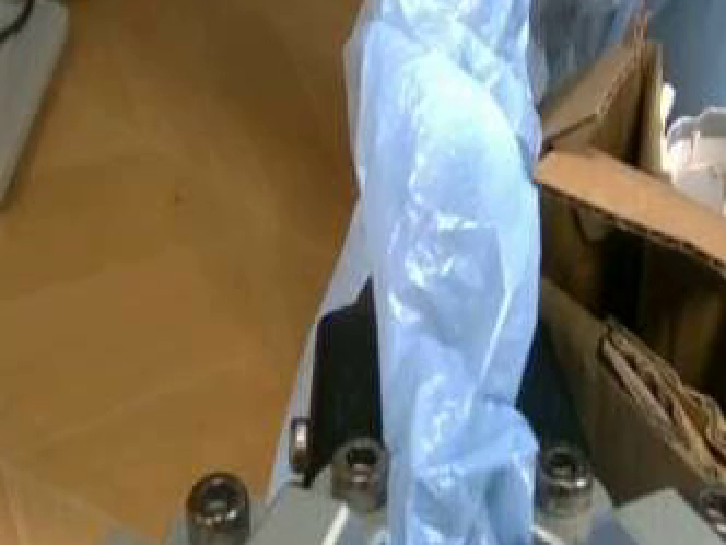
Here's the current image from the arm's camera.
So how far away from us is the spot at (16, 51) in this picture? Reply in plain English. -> From the lens, the spot at (16, 51) is about 93.9 centimetres away.
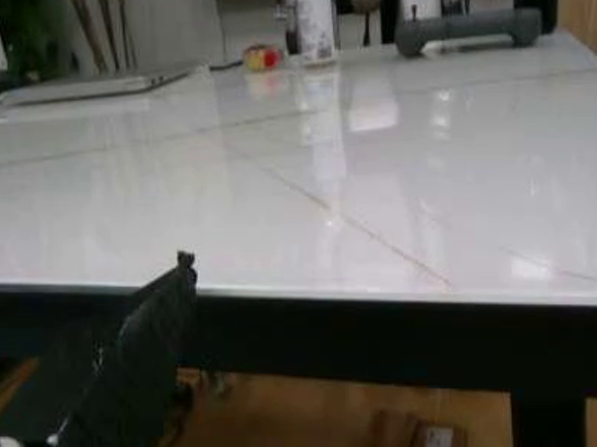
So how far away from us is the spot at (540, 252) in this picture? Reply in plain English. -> From the lens, the spot at (540, 252) is about 21.1 centimetres away.
